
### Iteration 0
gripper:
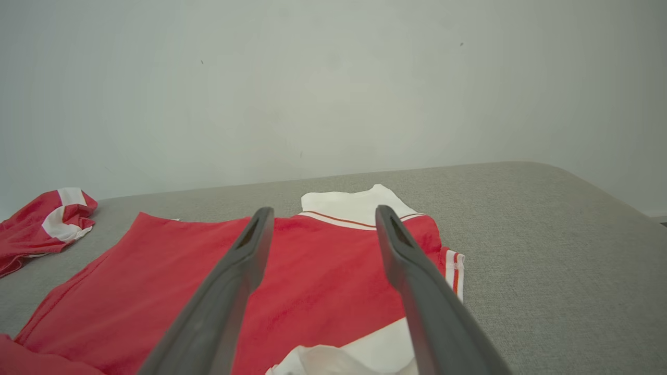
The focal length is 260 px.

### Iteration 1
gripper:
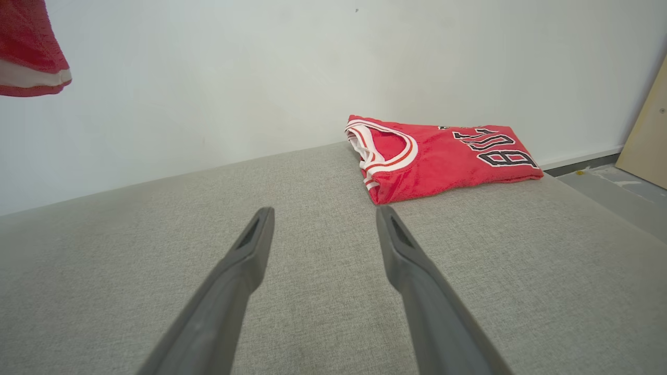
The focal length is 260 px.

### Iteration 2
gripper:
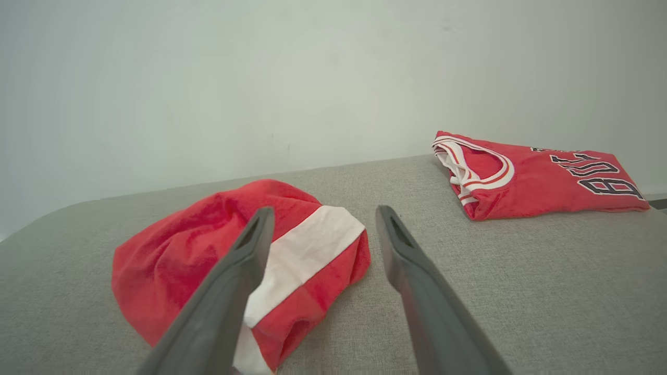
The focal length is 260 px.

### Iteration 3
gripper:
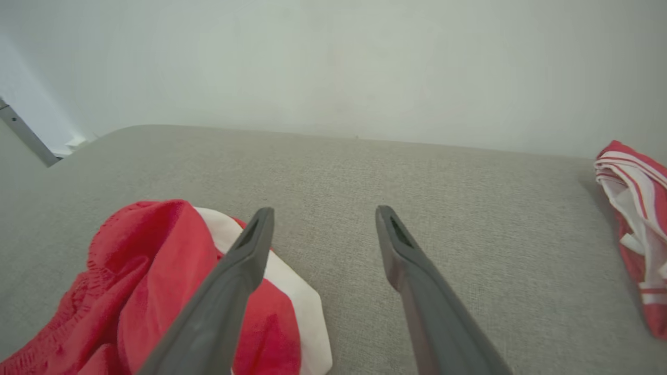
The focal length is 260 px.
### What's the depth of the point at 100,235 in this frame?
18.8 cm

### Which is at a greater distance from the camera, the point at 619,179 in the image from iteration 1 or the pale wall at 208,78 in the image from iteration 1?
the point at 619,179 in the image from iteration 1

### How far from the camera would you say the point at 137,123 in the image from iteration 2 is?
63.0 cm

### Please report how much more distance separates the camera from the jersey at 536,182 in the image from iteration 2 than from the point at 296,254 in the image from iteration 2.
9.2 cm

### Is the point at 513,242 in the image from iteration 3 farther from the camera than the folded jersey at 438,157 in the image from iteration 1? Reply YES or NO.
NO

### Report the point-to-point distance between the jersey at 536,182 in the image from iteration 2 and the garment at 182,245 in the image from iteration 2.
36.0 cm

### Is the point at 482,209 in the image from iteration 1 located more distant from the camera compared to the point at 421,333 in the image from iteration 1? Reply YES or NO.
YES

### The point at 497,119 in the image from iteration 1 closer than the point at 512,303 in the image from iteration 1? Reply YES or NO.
NO

